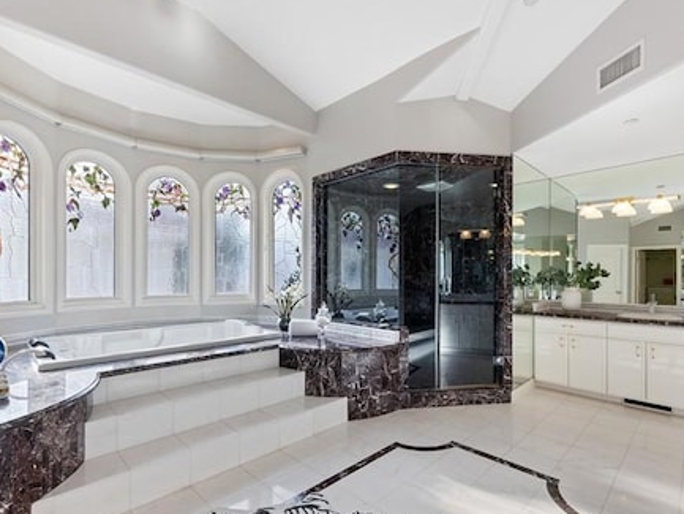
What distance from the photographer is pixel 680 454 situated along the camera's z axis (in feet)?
8.22

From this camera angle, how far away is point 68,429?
206 centimetres

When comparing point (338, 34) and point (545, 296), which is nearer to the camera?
point (338, 34)

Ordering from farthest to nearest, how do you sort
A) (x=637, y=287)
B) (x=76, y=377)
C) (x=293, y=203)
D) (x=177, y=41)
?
(x=293, y=203) → (x=637, y=287) → (x=177, y=41) → (x=76, y=377)

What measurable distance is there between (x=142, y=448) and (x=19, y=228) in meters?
2.58

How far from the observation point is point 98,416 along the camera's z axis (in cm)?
233

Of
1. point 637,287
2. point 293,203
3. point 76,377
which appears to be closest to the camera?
point 76,377

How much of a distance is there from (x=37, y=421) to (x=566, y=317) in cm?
431

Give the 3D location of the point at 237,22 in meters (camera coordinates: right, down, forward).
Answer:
(-0.91, -2.08, 3.54)

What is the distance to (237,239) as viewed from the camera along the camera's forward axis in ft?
16.5

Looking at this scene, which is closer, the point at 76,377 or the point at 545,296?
the point at 76,377

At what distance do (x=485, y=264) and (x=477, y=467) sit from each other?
2.01 metres

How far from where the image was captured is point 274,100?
4.10m

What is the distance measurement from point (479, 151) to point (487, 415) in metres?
2.51

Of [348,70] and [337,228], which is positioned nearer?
[348,70]

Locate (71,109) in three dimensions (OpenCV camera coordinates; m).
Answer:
(-2.61, -1.42, 3.95)

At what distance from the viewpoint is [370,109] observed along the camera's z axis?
12.9ft

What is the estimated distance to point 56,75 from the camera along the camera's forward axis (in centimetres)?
377

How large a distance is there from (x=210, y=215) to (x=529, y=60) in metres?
3.80

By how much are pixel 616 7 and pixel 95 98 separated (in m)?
4.68

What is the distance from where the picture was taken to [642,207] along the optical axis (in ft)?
12.7

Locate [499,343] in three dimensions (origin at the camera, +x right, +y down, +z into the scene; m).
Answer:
(1.62, 0.88, 3.76)

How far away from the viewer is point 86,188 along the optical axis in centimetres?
419
